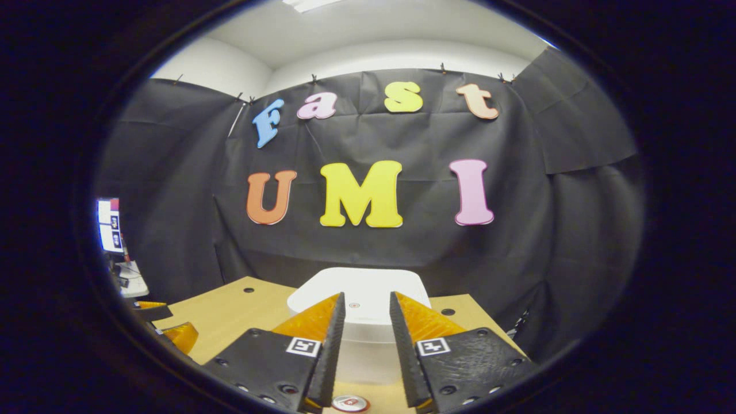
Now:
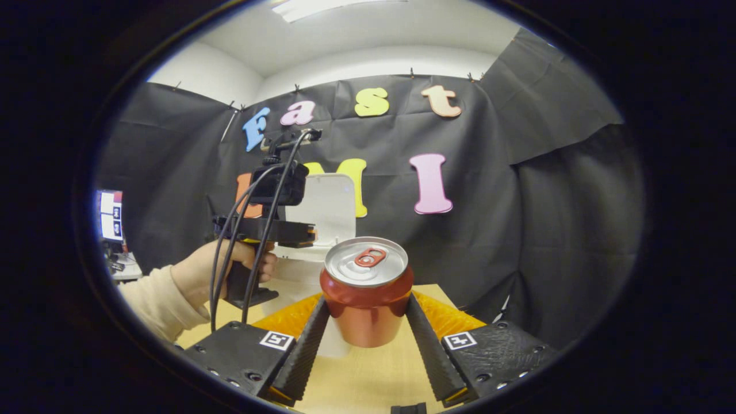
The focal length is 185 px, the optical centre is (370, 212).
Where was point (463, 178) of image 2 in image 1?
[503, 187]
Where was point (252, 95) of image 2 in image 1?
[261, 87]
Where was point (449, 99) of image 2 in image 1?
[486, 99]
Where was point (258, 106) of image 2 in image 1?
[270, 98]
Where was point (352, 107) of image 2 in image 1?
[381, 101]
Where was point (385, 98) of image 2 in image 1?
[418, 93]
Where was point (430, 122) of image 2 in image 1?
[468, 123]
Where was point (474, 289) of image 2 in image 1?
[502, 299]
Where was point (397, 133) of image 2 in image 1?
[433, 133]
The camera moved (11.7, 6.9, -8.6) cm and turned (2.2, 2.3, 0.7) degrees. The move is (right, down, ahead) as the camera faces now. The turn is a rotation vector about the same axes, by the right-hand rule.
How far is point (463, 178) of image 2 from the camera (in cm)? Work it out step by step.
Match in image 1: (503, 187)
Lens distortion: too large to triangulate
Estimated depth ~ 73.2 cm
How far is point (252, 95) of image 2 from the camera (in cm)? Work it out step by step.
Match in image 1: (261, 87)
Lens distortion: too large to triangulate
Estimated depth ~ 109.3 cm
